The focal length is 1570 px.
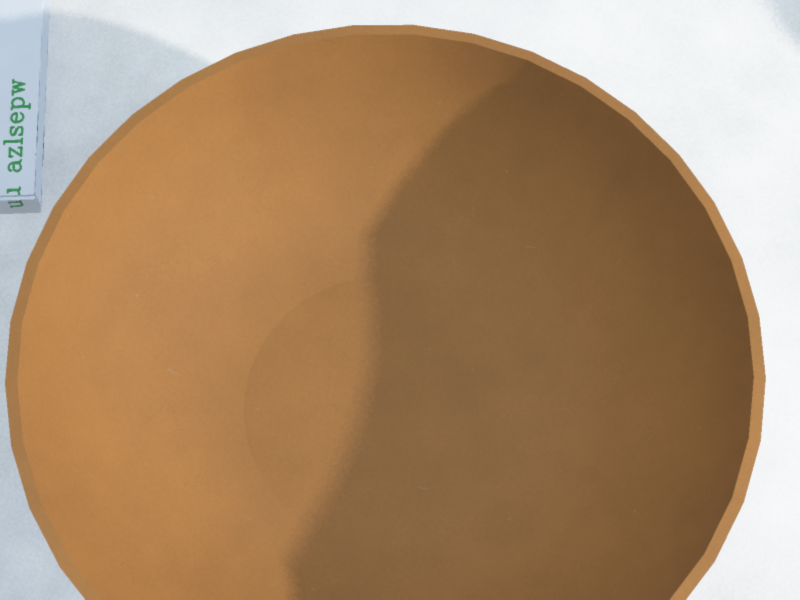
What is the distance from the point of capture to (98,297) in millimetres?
416

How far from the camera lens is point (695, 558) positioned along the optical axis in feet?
1.223

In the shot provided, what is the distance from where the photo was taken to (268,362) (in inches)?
17.13

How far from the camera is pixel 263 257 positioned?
0.443 metres

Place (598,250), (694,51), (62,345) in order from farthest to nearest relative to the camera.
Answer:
1. (694,51)
2. (598,250)
3. (62,345)

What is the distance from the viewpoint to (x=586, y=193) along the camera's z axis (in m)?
0.432

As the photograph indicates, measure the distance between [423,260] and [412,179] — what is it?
0.91 inches

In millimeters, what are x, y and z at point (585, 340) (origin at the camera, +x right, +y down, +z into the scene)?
(51, 11, 433)

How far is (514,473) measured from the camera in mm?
424

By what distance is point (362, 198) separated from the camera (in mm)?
447

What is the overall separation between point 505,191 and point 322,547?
4.38 inches

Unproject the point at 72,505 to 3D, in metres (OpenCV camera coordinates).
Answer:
(-0.080, 0.050, 0.386)

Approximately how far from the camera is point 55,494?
0.382 m

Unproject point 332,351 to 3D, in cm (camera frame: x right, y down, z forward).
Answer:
(-1.9, 1.4, 43.7)

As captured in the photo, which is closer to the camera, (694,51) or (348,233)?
(348,233)

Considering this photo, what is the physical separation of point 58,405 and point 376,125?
11.8cm

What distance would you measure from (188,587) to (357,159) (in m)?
0.129

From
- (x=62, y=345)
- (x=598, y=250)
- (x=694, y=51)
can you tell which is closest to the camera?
(x=62, y=345)

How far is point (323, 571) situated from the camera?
41.2cm

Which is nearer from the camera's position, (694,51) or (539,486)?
(539,486)

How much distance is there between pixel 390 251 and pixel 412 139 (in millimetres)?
32

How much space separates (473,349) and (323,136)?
2.86 inches

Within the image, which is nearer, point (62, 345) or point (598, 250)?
point (62, 345)
